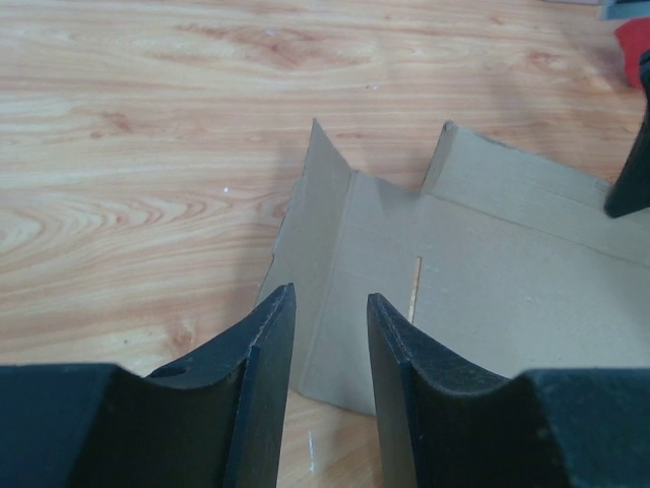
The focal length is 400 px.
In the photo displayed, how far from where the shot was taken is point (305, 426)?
0.768ft

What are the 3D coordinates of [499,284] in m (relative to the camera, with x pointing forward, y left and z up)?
(0.308, -0.131, -0.028)

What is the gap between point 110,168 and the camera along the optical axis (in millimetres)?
280

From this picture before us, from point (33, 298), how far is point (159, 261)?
2.87 inches

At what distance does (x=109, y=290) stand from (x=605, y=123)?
0.510 m

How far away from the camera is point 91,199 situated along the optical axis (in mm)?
267

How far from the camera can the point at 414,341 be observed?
96 mm

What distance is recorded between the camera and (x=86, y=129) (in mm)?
289

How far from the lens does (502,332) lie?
0.951 feet

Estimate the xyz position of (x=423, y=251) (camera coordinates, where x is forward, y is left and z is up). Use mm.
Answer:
(306, -71, -3)

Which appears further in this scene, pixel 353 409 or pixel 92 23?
pixel 92 23

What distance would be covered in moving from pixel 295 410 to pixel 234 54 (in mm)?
304

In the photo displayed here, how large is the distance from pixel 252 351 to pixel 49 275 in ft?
0.713

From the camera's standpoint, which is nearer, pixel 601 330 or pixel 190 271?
pixel 190 271

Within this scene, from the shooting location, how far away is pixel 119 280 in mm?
247

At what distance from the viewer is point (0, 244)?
241 mm

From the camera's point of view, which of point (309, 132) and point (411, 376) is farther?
point (309, 132)

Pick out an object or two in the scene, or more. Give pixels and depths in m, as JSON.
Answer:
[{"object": "paper box", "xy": [477, 275], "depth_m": 0.308}]
